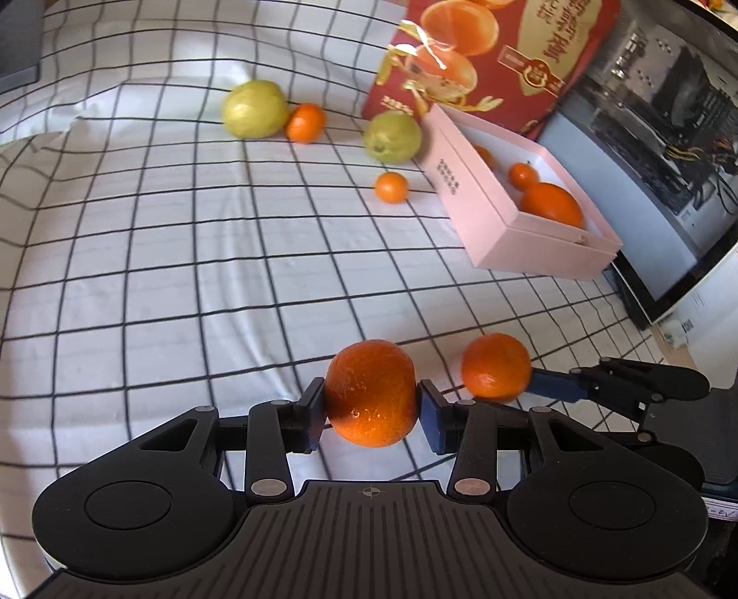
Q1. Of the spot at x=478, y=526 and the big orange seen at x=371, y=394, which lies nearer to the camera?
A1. The spot at x=478, y=526

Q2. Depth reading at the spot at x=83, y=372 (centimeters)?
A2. 13.5 cm

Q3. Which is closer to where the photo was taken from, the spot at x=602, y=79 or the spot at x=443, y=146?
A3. The spot at x=443, y=146

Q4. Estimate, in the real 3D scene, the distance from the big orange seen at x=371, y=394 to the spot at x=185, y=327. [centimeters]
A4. 11.6 cm

